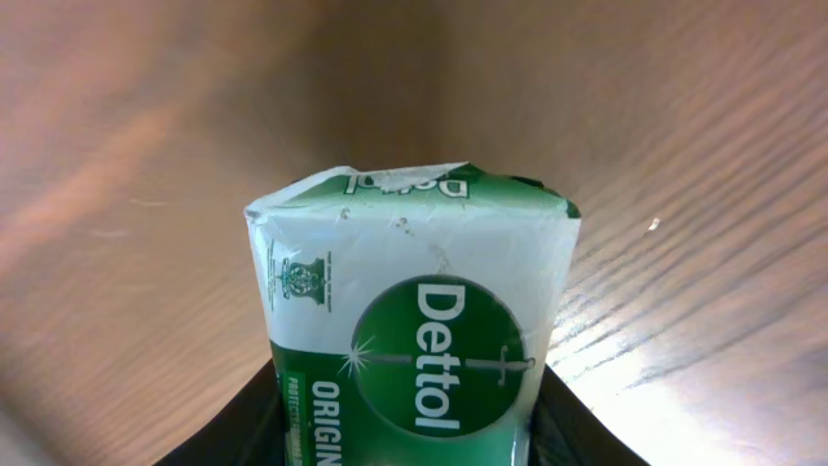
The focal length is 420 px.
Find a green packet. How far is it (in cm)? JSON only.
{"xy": [412, 258], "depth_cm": 6.5}
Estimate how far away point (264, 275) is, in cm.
6.9
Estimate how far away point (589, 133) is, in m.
0.128
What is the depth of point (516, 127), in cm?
13.0
